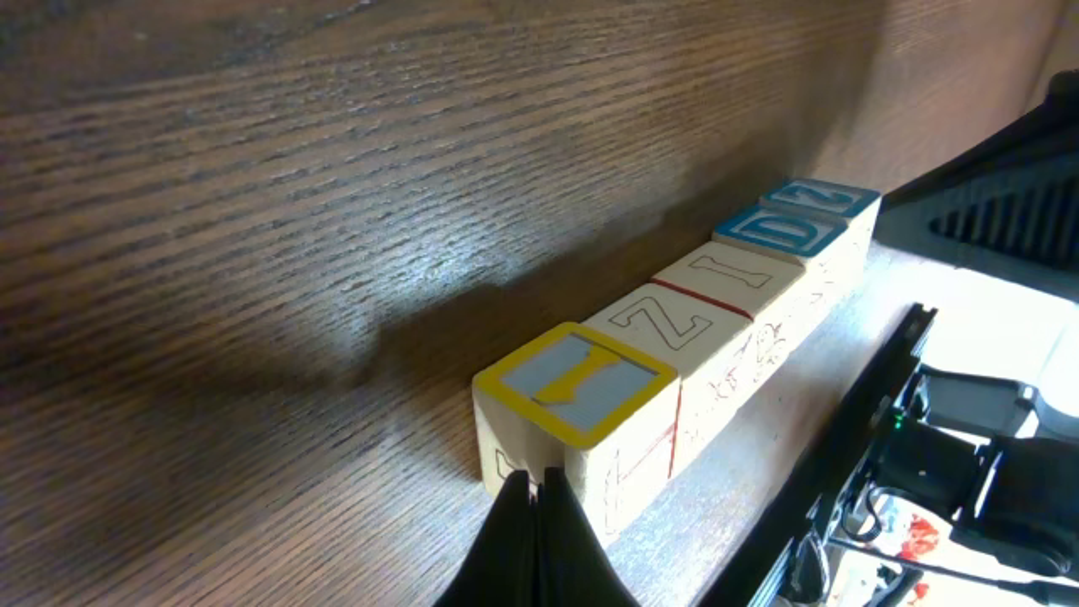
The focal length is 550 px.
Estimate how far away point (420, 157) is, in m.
0.081
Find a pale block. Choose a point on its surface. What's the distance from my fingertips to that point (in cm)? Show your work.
Where the fingertips would meet: pixel (537, 498), depth ≈ 9.5 cm
Pale block: pixel (683, 329), depth ≈ 11.7 cm
Forward = object depth - fingertip depth = 11.7 - 9.5 = 2.2 cm
Right of the fingertips ≈ 3.1 cm
Down from the fingertips ≈ -2.8 cm
Straight-line distance = √(forward² + right² + down²) = √(2.2² + 3.1² + (-2.8)²) = 4.7 cm
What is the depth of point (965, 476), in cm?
38.6
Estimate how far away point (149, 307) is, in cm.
6.2
